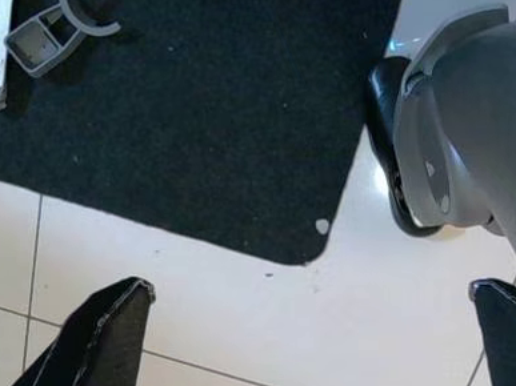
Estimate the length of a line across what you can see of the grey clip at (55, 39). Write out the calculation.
Physical size ~ 9.2 cm
Edge pixels: (24, 69), (85, 12)
Apparent size = sqrt((85 - 24)**2 + (69 - 12)**2) = 83 px
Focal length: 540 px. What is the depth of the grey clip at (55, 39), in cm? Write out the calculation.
Distance = focal length * physical size / apparent size = 540 * 9.2 / 83 = 59.9 cm
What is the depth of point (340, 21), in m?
0.566
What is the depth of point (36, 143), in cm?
64.3
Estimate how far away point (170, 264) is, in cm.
68.1
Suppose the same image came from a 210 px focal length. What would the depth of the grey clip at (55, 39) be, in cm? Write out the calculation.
Distance = focal length * physical size / apparent size = 210 * 9.2 / 83 = 23.3 cm
